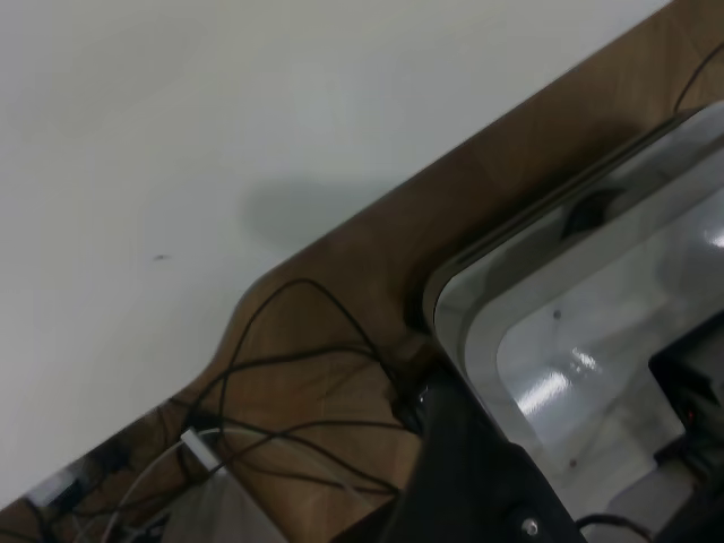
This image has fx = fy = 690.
Q: camera to the pale grey plastic box at pixel (x=588, y=317) distance pls
A) 0.933 metres B) 0.101 metres C) 0.445 metres D) 0.212 metres
A: A
Q: What is the distance between the camera and the surface at (x=464, y=94)?
A) 0.506 metres B) 0.335 metres
A: B
Q: Distance of the surface at (x=497, y=203) from the lens?
A) 0.330 metres B) 0.162 metres C) 0.673 metres D) 1.372 metres
A: D
Q: Which of these is closer to the viewer: the surface at (x=578, y=281) or the surface at (x=112, y=80)?
A) the surface at (x=578, y=281) B) the surface at (x=112, y=80)
A: B
Q: depth of the surface at (x=172, y=105)
A) 0.322 metres B) 0.453 metres
A: A
Q: Could you figure out which of the surface at (x=14, y=205) and the surface at (x=351, y=359) is farther away?
A) the surface at (x=14, y=205) B) the surface at (x=351, y=359)
A: B
Q: From the surface at (x=351, y=359), how far is the pale grey plastic box at pixel (x=588, y=317)?
A) 0.781 metres B) 0.546 metres
A: B
